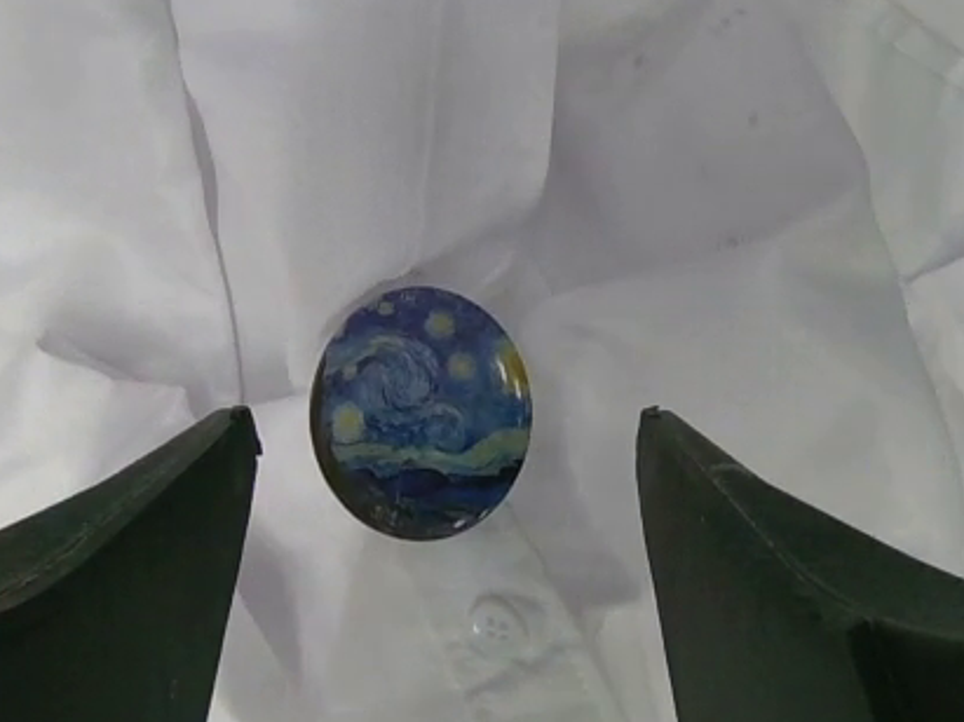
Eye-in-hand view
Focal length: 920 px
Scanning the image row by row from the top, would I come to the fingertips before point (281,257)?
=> no
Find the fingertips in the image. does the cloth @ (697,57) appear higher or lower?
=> higher
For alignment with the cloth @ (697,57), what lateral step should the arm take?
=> 5.5 centimeters right
